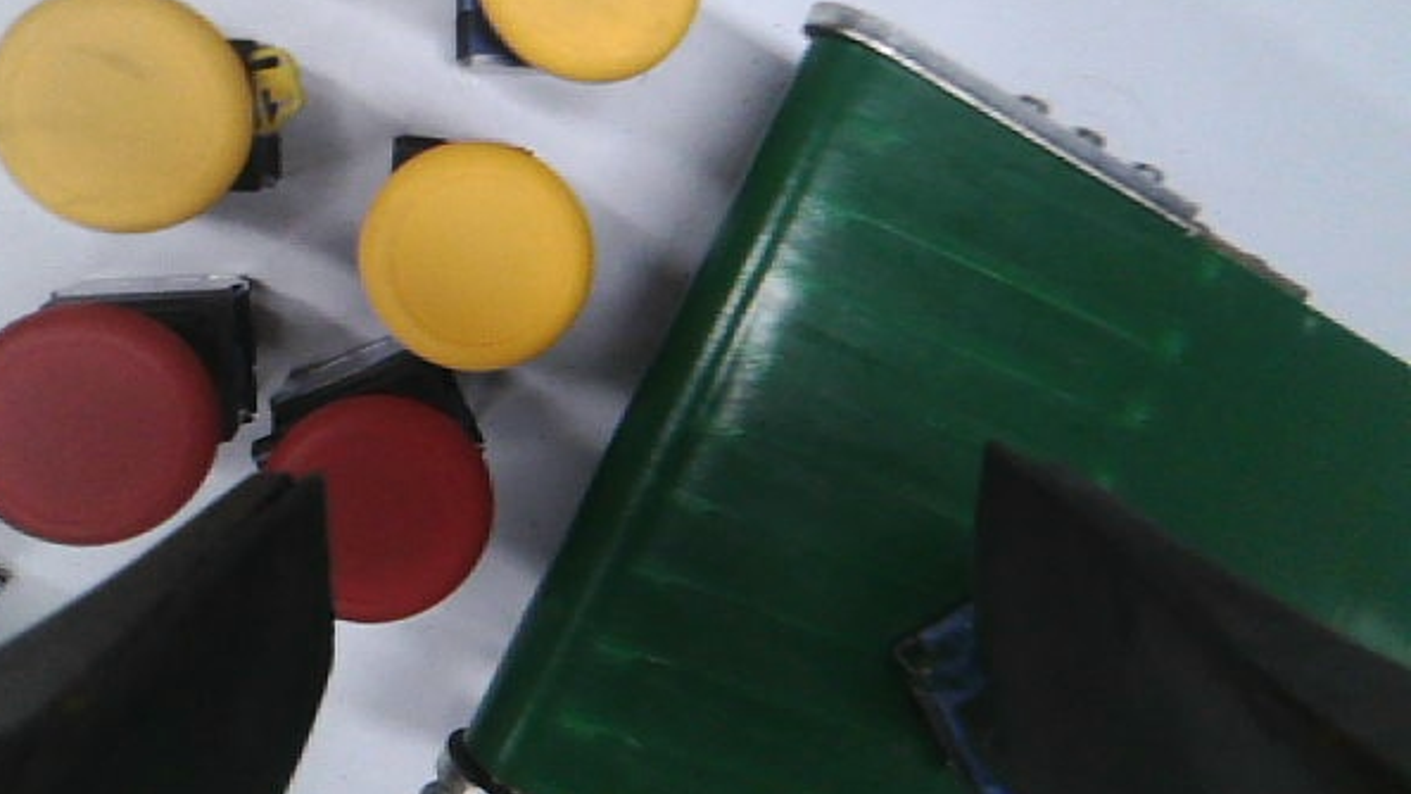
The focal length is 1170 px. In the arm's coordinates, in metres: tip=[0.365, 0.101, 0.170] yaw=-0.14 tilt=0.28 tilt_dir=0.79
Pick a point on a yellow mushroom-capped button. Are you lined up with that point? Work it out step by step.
Yellow mushroom-capped button: pixel (473, 234)
Going straight down, the gripper lands at: (519, 328)
Offset right in the picture ≈ -0.014 m
Offset up in the picture ≈ 0.029 m
Picture right, in the arm's axes = (cos(yaw), sin(yaw)) = (cos(-0.14), sin(-0.14)) = (0.990, -0.140)
Picture up, in the arm's axes = (-sin(yaw), cos(yaw)) = (0.140, 0.990)
Move = offset right × picture right + offset up × picture up = -0.014 × (0.990, -0.140) + 0.029 × (0.140, 0.990) = (-0.010, 0.031) m
Target = tip + move = (0.365, 0.101) + (-0.010, 0.031) = (0.355, 0.132) m
Length of the move = √((-0.010)² + 0.031²) = 0.033 m
Lined up (within 0.02 m)? 0.033 ≥ 0.02, so no
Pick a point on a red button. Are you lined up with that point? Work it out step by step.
Red button: pixel (89, 405)
Going straight down, the gripper lands at: (519, 328)
Offset right in the picture ≈ -0.073 m
Offset up in the picture ≈ 0.002 m
Picture right, in the arm's axes = (cos(yaw), sin(yaw)) = (cos(-0.14), sin(-0.14)) = (0.990, -0.140)
Picture up, in the arm's axes = (-sin(yaw), cos(yaw)) = (0.140, 0.990)
Move = offset right × picture right + offset up × picture up = -0.073 × (0.990, -0.140) + 0.002 × (0.140, 0.990) = (-0.072, 0.012) m
Target = tip + move = (0.365, 0.101) + (-0.072, 0.012) = (0.293, 0.113) m
Length of the move = √((-0.072)² + 0.012²) = 0.073 m
Lined up (within 0.02 m)? 0.073 ≥ 0.02, so no
